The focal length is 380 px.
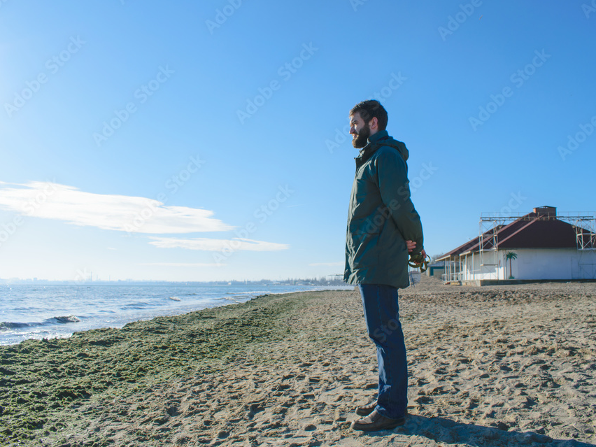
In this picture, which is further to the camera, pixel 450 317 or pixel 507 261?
pixel 507 261

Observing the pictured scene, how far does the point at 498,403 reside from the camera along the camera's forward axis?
254 cm

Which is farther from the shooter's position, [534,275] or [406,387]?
[534,275]

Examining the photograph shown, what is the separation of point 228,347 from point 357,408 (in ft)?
13.1

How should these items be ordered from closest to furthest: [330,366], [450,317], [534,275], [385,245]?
[385,245]
[330,366]
[450,317]
[534,275]

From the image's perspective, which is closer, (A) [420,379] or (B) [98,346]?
(A) [420,379]

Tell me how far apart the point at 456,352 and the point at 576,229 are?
29.0 meters

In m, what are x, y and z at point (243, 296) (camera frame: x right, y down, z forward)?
(-4.98, 6.75, 35.50)

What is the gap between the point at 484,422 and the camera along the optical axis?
231 cm

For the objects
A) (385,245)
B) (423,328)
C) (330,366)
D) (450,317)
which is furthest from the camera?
(450,317)

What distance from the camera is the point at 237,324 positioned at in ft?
30.8

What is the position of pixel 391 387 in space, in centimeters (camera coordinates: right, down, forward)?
(58, 102, 235)

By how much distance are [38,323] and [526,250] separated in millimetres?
28526

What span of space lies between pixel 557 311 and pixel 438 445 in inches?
234

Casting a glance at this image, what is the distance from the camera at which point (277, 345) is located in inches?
239

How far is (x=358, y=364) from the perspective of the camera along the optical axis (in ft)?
13.4

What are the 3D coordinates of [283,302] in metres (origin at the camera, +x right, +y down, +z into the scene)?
(-0.73, 4.21, 20.44)

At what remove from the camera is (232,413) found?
9.66 feet

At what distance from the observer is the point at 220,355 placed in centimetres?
555

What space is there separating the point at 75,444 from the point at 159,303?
2498 cm

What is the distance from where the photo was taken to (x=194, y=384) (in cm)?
394

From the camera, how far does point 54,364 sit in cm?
499

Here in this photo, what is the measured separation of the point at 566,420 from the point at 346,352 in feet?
9.36
